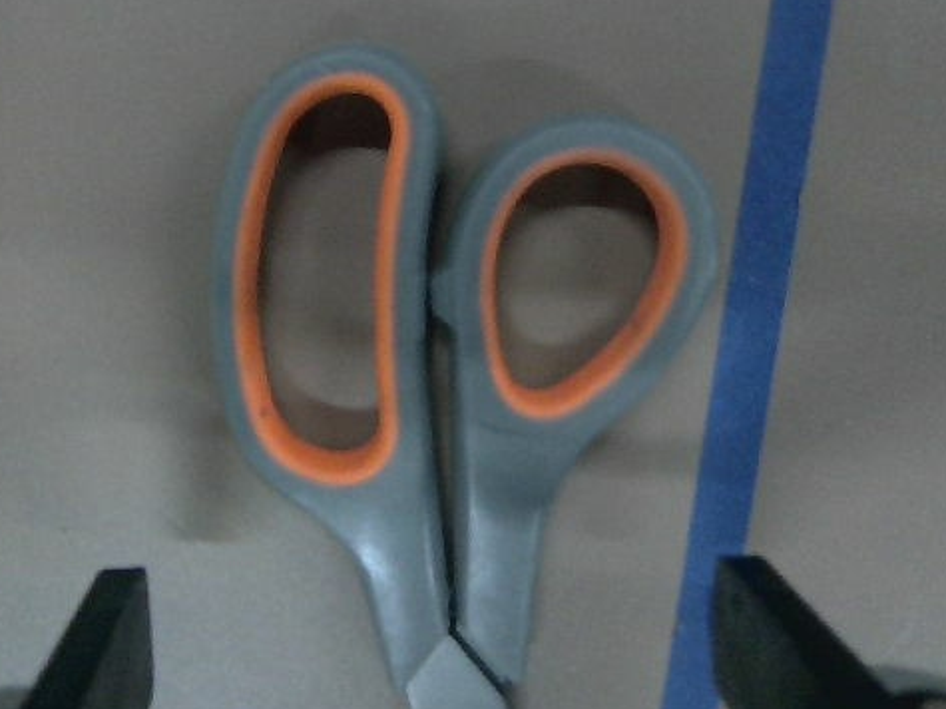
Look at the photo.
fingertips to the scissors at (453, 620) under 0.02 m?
Yes.
